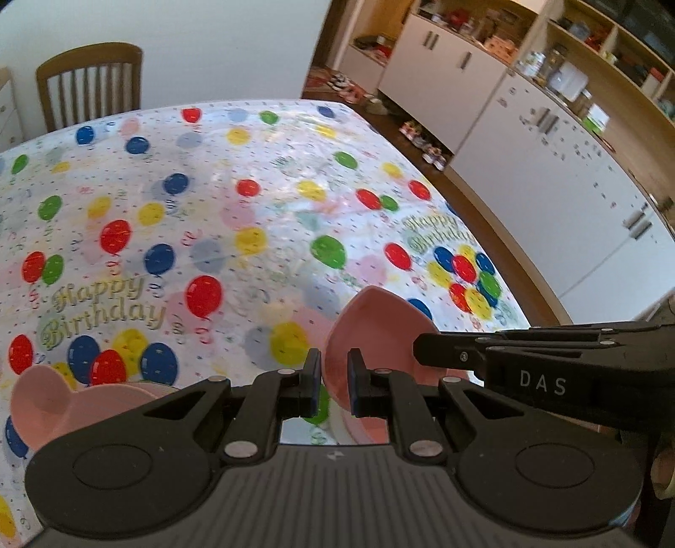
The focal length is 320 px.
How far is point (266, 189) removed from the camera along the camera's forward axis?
0.444m

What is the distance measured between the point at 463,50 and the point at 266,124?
2002 millimetres

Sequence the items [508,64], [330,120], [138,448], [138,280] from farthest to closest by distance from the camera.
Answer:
[508,64], [330,120], [138,280], [138,448]

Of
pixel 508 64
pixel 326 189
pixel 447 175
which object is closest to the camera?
pixel 326 189

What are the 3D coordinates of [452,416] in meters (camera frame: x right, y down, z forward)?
(0.033, 0.038, 0.078)

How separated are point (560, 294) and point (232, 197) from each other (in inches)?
78.98

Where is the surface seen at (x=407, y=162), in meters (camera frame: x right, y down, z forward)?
(0.152, -0.248, 0.613)

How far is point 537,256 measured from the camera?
172.6 cm

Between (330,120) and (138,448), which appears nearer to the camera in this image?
(138,448)

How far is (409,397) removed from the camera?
0.083 meters

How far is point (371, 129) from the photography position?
653 mm

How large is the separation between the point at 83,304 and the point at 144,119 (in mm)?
378

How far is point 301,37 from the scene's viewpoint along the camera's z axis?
3.466 ft

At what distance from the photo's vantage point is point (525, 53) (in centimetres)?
133.2

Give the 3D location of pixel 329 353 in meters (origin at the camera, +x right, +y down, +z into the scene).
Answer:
(-0.002, 0.035, 0.155)

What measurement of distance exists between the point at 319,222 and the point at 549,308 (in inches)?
75.84

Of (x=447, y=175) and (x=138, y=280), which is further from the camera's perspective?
(x=447, y=175)

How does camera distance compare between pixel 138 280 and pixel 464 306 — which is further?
pixel 464 306

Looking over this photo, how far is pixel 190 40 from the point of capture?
2.746ft

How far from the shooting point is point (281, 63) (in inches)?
44.71

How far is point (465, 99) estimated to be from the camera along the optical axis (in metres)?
1.793

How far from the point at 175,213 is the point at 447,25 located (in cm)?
267.2

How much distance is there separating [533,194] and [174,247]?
199.5 centimetres
